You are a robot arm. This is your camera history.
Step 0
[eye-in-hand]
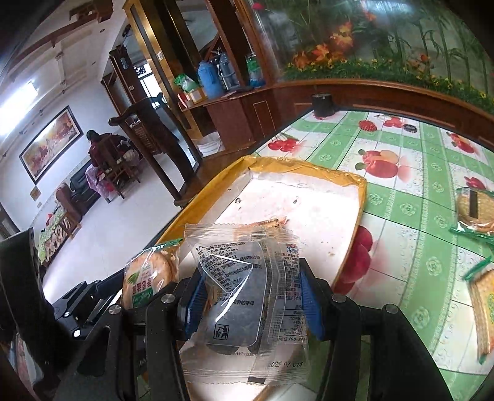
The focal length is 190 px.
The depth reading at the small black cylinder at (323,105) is 0.405 metres.
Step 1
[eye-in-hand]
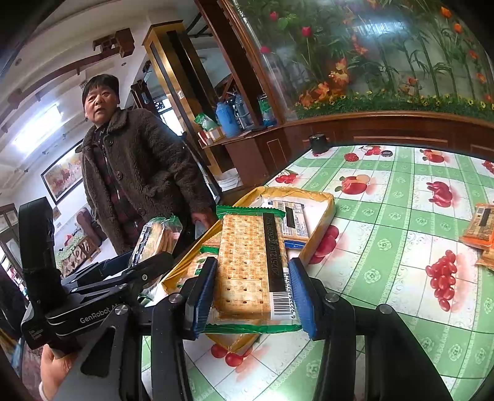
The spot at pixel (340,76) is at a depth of 0.865 metres.
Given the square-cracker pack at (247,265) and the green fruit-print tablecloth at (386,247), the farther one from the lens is the green fruit-print tablecloth.
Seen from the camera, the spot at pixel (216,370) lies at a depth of 0.171 metres.
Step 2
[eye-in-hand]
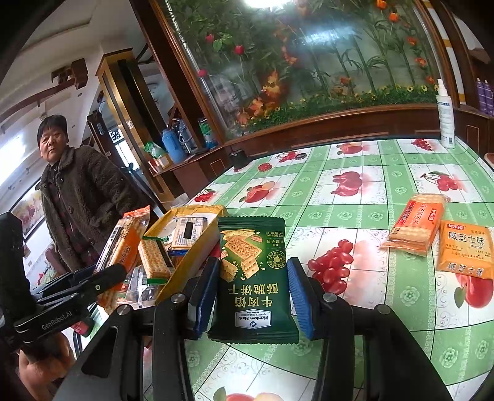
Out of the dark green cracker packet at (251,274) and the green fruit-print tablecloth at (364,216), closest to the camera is the dark green cracker packet.
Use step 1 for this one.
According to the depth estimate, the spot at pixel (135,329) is 0.058 metres from the camera.
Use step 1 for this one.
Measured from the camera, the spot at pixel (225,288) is 0.100 metres away.
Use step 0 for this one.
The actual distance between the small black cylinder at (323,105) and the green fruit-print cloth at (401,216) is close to 0.361 metres.
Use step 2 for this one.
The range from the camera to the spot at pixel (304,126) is 1.105 metres.
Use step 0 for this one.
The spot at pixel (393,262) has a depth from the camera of 0.147 metres.
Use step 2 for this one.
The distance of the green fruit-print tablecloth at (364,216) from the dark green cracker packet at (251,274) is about 0.210 metres.
